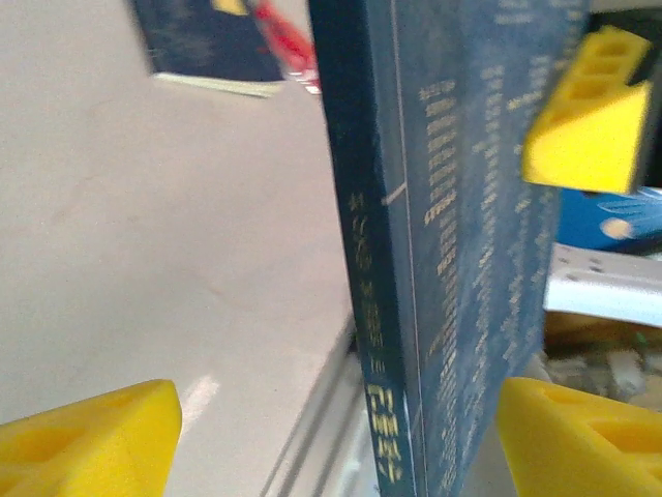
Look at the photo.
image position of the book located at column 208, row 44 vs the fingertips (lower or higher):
Higher
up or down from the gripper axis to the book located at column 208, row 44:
Up
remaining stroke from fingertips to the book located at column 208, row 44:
32.7 cm
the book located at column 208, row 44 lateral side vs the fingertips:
Left
